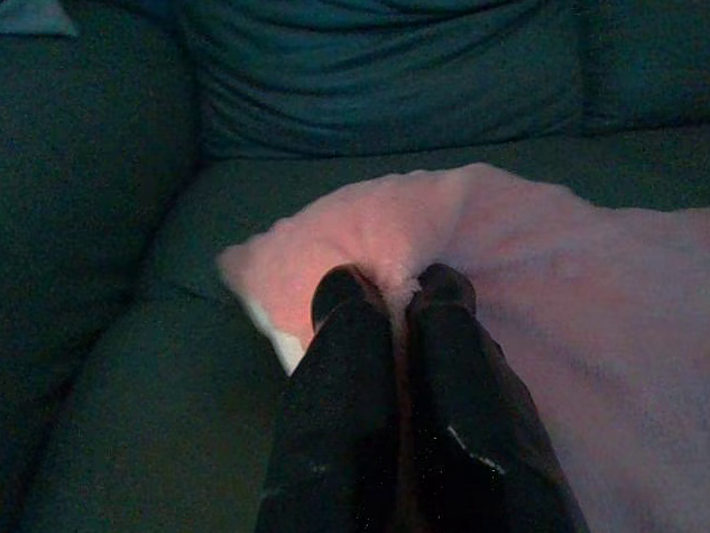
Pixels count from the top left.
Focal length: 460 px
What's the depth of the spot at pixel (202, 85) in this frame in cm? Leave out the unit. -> 52.9
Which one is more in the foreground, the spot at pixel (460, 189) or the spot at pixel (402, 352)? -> spot at pixel (402, 352)
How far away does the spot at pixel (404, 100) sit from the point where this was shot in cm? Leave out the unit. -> 52.5
